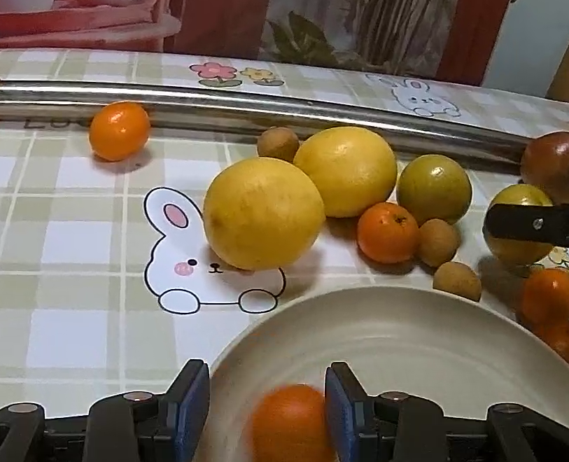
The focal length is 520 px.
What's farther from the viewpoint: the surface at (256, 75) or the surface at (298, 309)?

the surface at (256, 75)

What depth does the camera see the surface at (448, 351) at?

approx. 224 millimetres

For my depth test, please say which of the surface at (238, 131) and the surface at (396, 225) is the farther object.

the surface at (238, 131)

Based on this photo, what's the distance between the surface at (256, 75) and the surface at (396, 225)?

approx. 233 millimetres

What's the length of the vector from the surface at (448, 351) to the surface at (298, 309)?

approx. 75 millimetres

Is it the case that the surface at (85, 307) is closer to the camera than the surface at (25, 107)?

yes

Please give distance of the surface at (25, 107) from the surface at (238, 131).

approx. 142 millimetres

